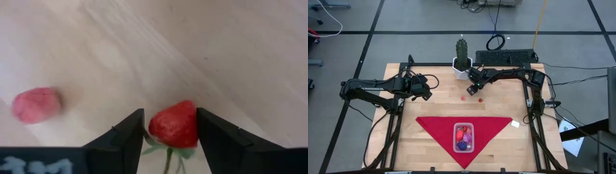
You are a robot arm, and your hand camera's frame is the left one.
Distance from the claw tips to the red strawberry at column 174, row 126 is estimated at 1.5 centimeters.
